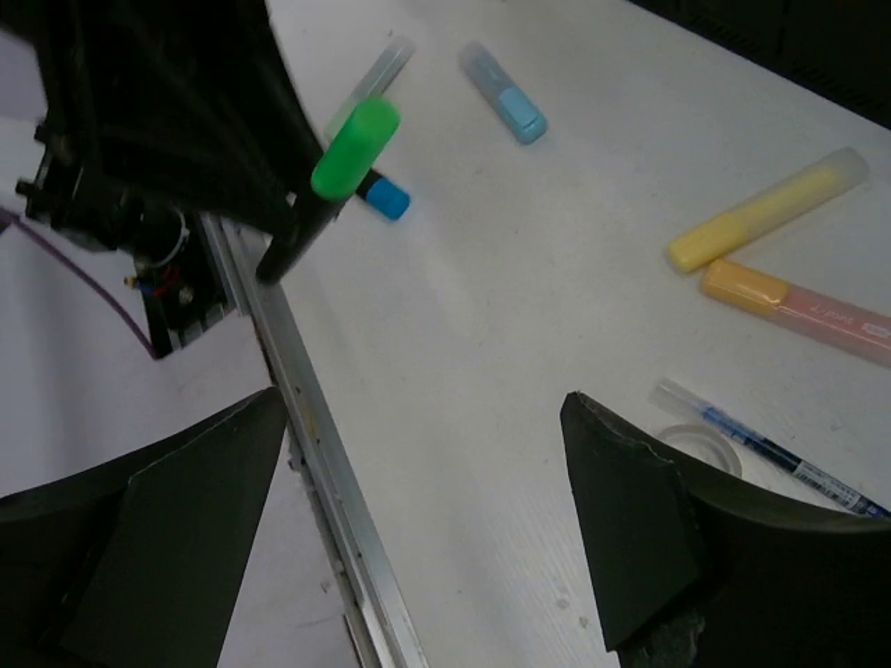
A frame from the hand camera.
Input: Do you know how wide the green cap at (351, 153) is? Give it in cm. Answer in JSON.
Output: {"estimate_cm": 1.4}
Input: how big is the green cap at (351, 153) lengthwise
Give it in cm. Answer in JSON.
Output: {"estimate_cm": 4.0}
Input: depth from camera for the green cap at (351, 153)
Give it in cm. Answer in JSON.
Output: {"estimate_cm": 18.3}
